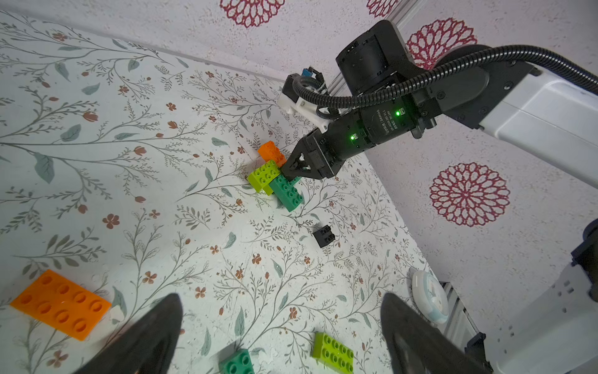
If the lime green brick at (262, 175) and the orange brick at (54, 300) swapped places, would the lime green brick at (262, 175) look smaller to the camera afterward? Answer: no
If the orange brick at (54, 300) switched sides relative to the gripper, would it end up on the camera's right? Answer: yes
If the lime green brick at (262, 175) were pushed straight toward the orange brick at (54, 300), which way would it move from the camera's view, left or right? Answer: left
